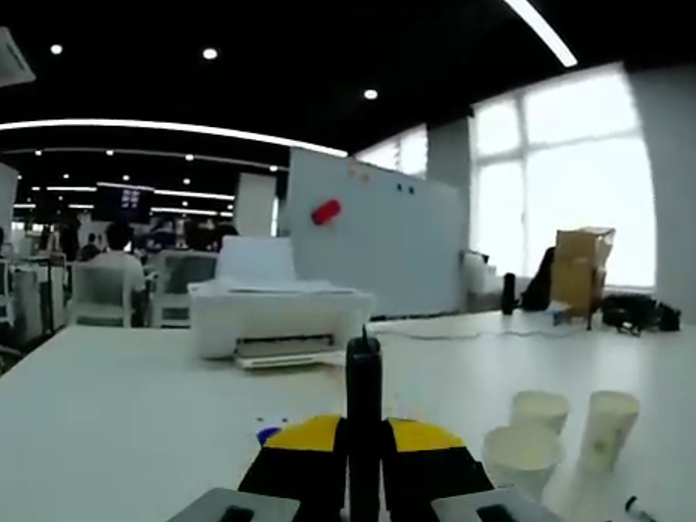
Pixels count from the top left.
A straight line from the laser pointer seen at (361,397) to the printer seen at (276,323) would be 61 centimetres long.
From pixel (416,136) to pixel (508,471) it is 407 centimetres.
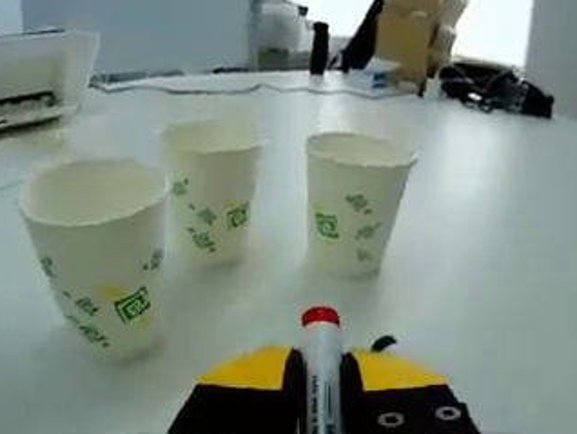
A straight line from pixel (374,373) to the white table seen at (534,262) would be 26 centimetres long.
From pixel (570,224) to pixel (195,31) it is 121 centimetres.
